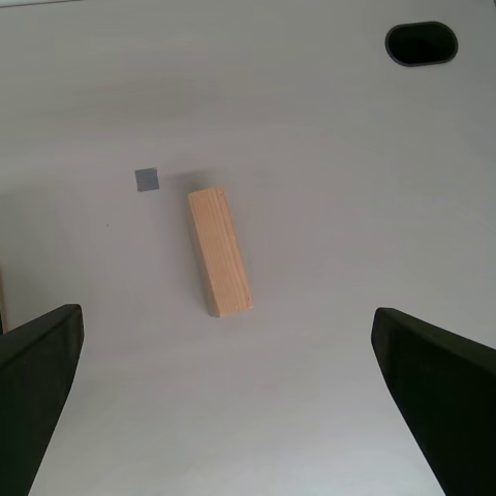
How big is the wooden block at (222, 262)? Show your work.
Real span ≈ 12.2 cm
Edge pixels: (208, 189), (233, 313)
Apparent span = √((233 − 208)² + (313 − 189)²) = 126 px
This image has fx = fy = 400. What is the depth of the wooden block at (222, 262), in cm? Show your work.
Depth = focal length × real span ÷ apparent span = 400 × 12.2 ÷ 126 = 38.7 cm
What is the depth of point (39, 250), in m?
0.43
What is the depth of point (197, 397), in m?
0.42
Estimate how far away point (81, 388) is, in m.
0.41
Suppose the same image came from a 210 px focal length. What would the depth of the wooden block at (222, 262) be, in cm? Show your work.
Depth = focal length × real span ÷ apparent span = 210 × 12.2 ÷ 126 = 20.3 cm
